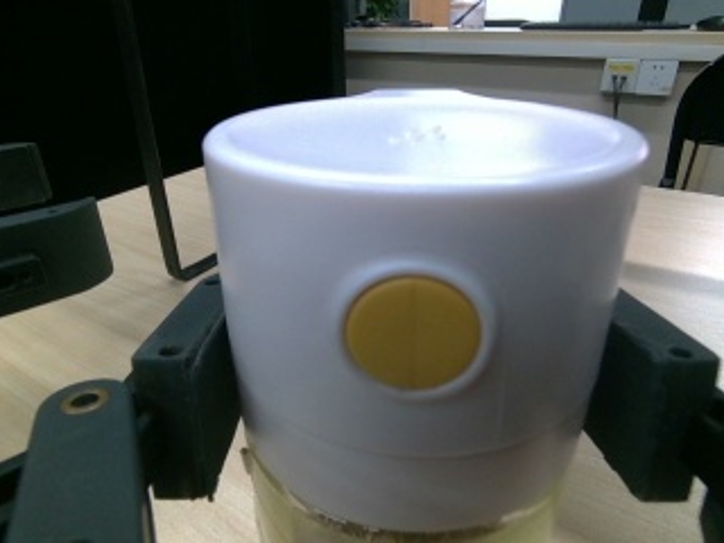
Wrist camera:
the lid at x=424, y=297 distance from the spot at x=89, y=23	1429 millimeters.
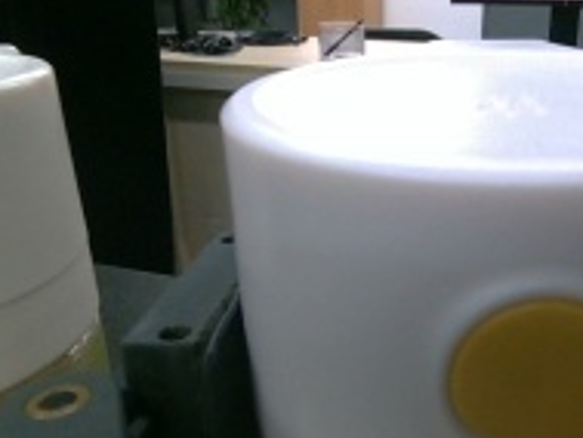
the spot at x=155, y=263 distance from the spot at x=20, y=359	1458 millimeters.
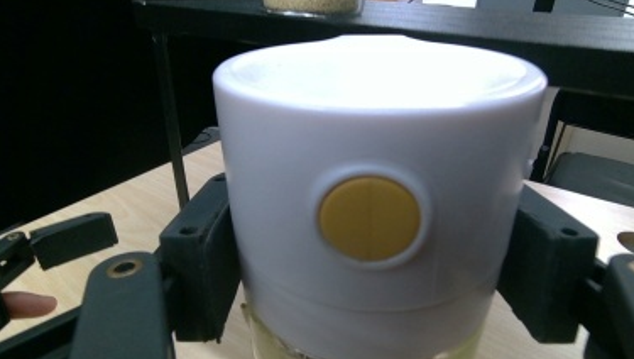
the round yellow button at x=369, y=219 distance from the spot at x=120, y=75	1406 millimeters.
